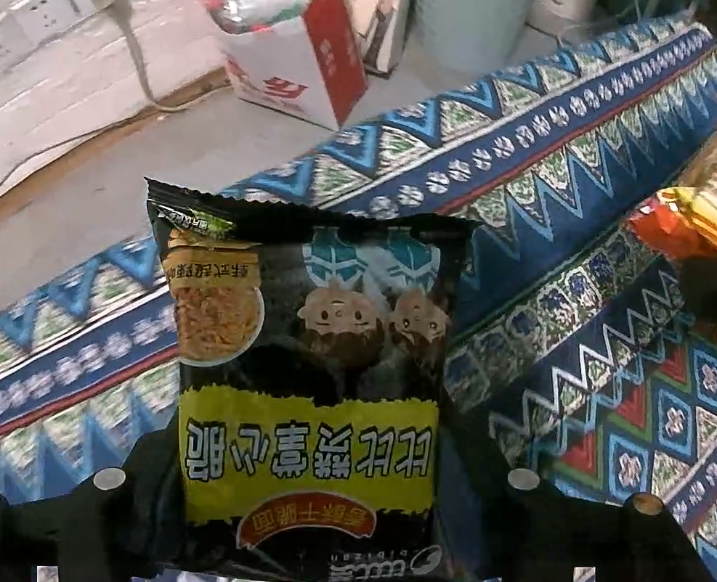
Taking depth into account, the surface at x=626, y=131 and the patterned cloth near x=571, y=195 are 67 mm apart.
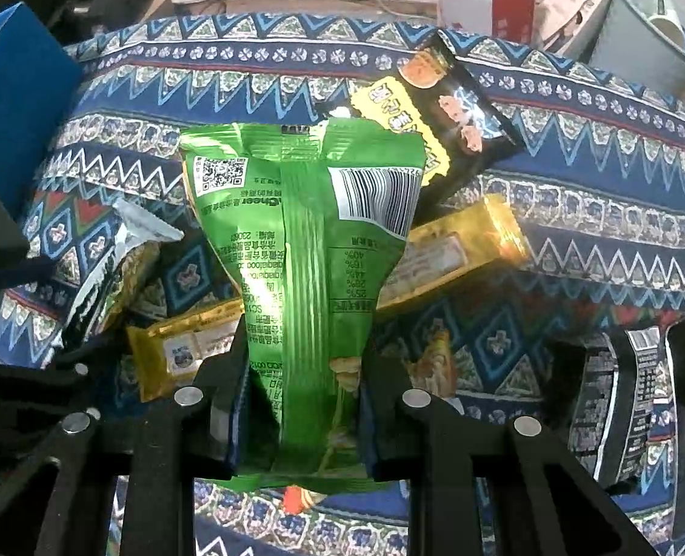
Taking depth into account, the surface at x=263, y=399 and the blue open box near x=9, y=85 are 311 mm apart.
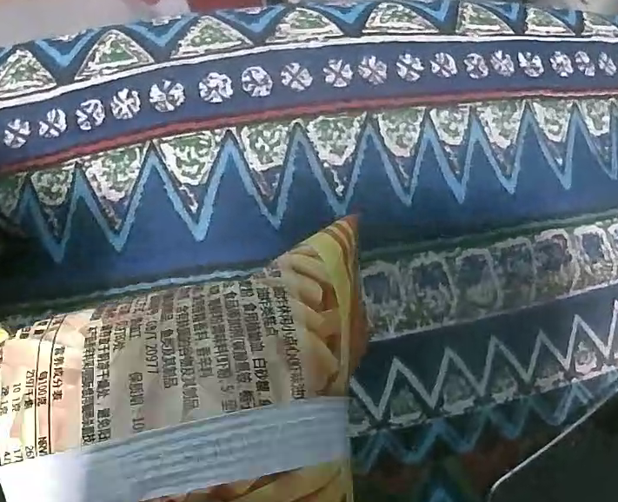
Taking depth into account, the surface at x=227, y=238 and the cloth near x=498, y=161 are 106 mm apart.
